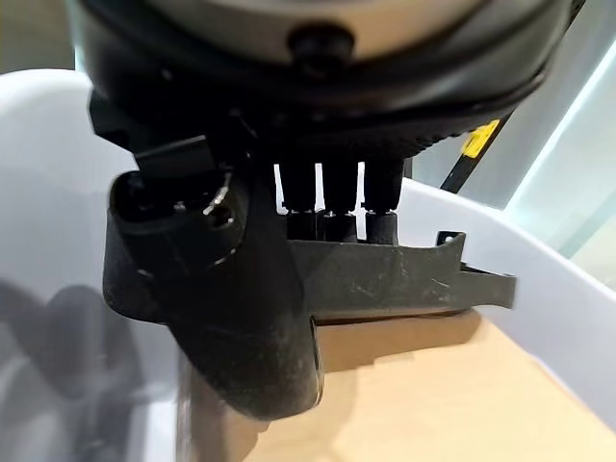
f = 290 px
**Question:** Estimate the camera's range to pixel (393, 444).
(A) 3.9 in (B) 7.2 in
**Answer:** (A)

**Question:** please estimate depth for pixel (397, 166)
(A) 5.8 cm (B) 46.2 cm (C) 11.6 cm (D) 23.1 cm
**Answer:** (C)

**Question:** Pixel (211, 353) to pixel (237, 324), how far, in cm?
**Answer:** 1.0 cm

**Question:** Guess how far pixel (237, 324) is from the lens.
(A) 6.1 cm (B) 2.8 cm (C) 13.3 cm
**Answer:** (A)

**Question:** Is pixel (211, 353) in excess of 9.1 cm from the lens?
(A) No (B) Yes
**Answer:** (A)

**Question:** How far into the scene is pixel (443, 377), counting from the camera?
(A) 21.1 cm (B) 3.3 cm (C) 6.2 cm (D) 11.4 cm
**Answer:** (D)

